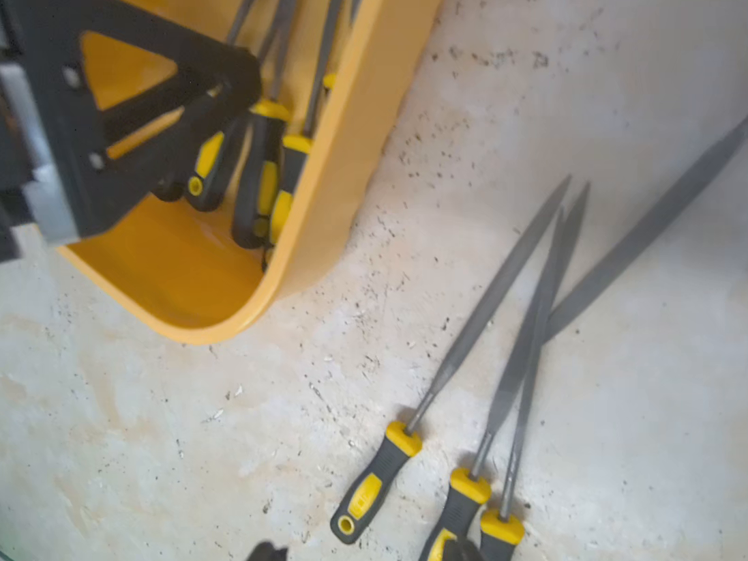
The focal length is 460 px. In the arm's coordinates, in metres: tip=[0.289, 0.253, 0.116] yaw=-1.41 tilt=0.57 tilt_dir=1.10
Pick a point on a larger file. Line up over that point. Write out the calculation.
Larger file: pixel (714, 166)
Going straight down, the gripper lands at: (487, 382)
Gap right in the image: about 0.068 m
Gap up in the image: about 0.077 m
Image right, in the arm's axes = (cos(yaw), sin(yaw)) = (cos(-1.41), sin(-1.41)) = (0.160, -0.987)
Image up, in the arm's axes = (-sin(yaw), cos(yaw)) = (0.987, 0.160)
Move = gap right * image right + gap up * image up = 0.068 * (0.160, -0.987) + 0.077 * (0.987, 0.160) = (0.087, -0.055) m
Target = tip + move = (0.289, 0.253) + (0.087, -0.055) = (0.376, 0.198) m
Distance to move = sqrt(0.087^2 + (-0.055)^2) = 0.103 m
Lined up before the move (within 0.02 m)? 0.103 >= 0.02, so no
